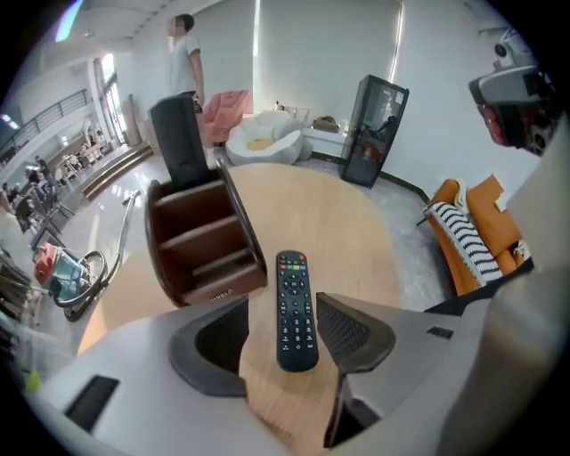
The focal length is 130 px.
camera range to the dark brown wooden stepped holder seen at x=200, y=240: 0.13 m
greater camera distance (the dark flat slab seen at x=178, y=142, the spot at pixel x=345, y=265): the spot at pixel x=345, y=265
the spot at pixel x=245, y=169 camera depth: 0.40 m
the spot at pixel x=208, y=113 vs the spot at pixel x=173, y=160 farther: the spot at pixel x=208, y=113
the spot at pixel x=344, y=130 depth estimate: 1.45 m
